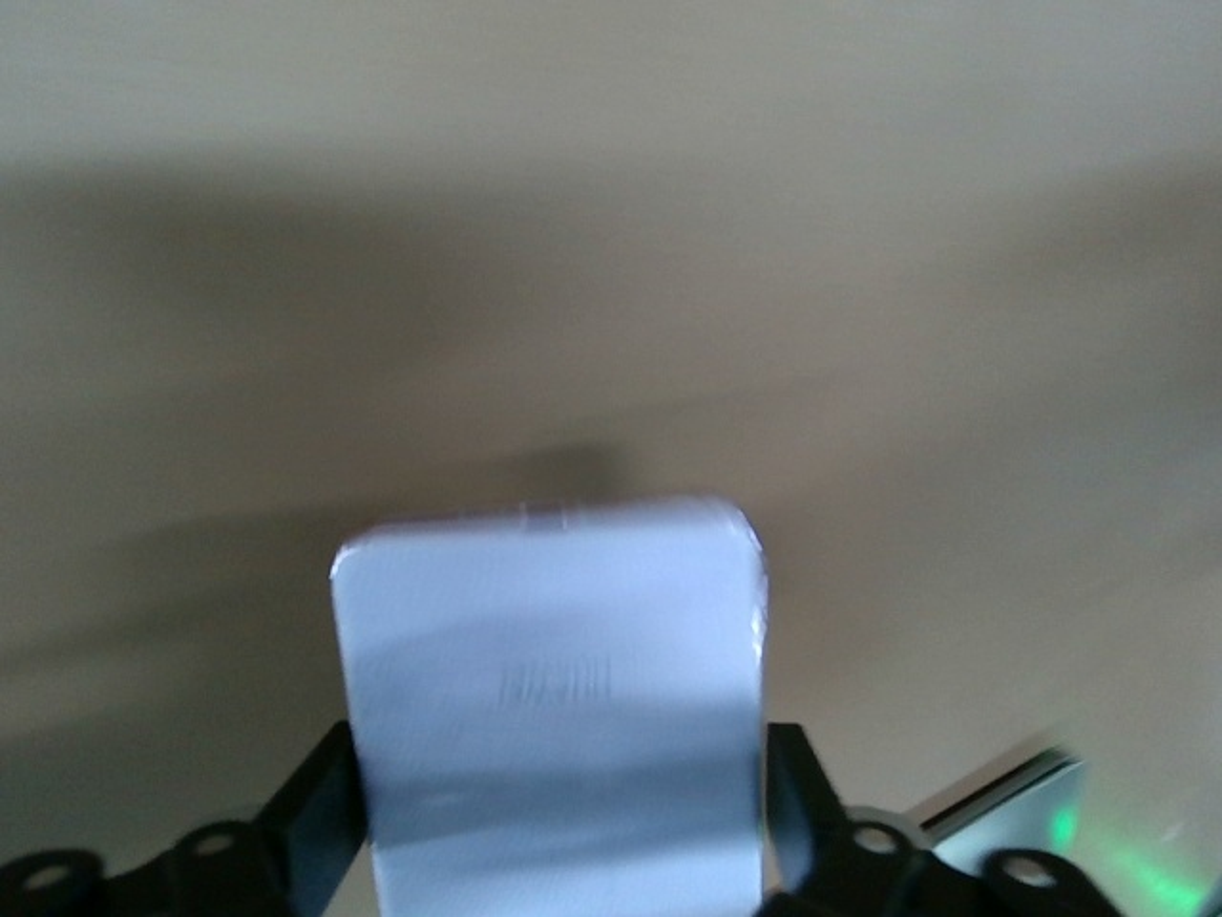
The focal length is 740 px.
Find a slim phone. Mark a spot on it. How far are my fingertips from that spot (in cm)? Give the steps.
Where the fingertips would meet: pixel (570, 746), depth ≈ 16.4 cm
Slim phone: pixel (554, 667), depth ≈ 12.6 cm
Forward = object depth − fingertip depth = 12.6 − 16.4 = -3.8 cm
Right of the fingertips ≈ 0.0 cm
Down from the fingertips ≈ -2.8 cm
Straight-line distance = √(forward² + right² + down²) = √((-3.8)² + 0.0² + (-2.8)²) = 4.7 cm
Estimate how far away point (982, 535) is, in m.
0.294
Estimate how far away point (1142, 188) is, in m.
0.262
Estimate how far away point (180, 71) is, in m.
0.133
